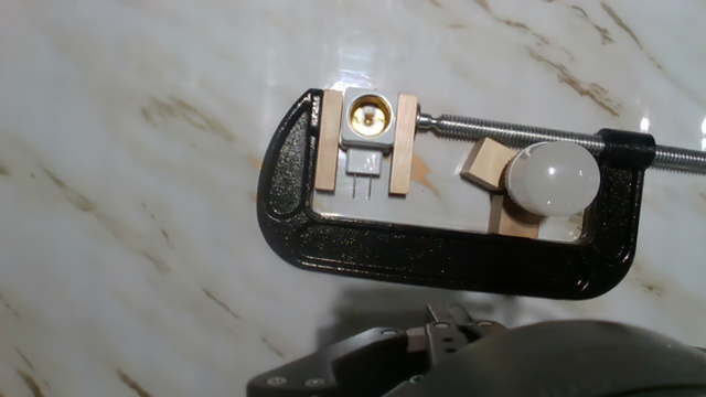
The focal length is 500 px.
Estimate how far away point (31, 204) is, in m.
0.389
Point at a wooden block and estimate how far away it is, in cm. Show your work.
Pixel: (489, 159)
Edges: (479, 184), (500, 143)
Apparent span = sqrt((500 - 479)**2 + (184 - 143)**2) = 46 px
Real span ~ 3.4 cm
Depth = focal length * real span / apparent span = 500 * 3.4 / 46 = 37.0 cm
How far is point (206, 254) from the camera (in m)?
0.394
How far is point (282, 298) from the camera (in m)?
0.396
